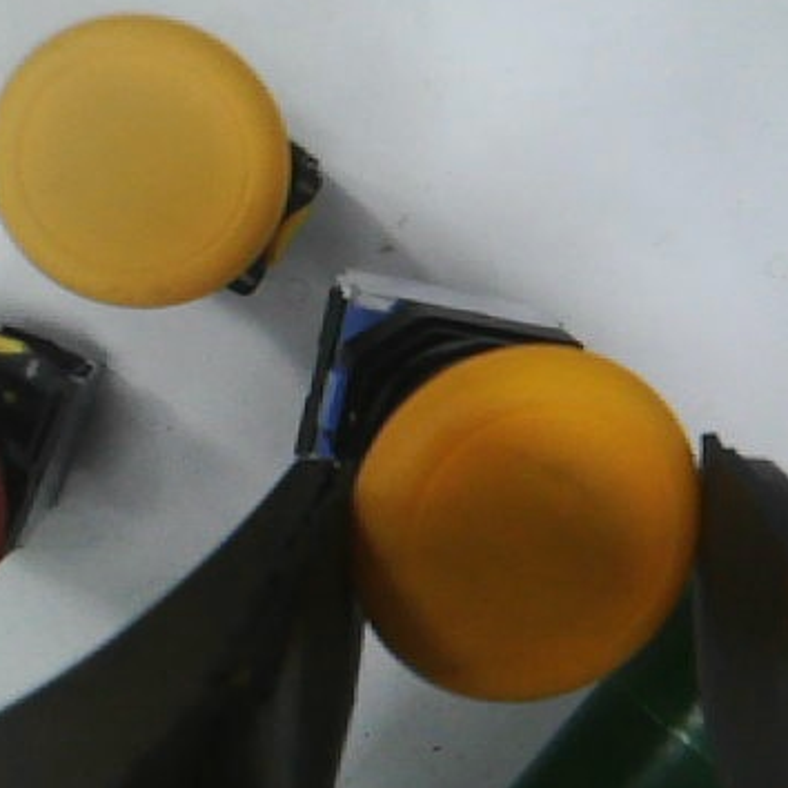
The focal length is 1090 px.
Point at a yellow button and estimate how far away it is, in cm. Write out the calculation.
Pixel: (139, 163)
Edges: (139, 16), (139, 306)
Apparent size = 306 - 16 = 290 px
Real size ≈ 3.8 cm
Depth = focal length * real size / apparent size = 1090 * 3.8 / 290 = 14.3 cm
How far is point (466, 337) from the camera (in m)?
0.165
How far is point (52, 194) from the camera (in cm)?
14.4
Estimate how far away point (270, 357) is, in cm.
22.4
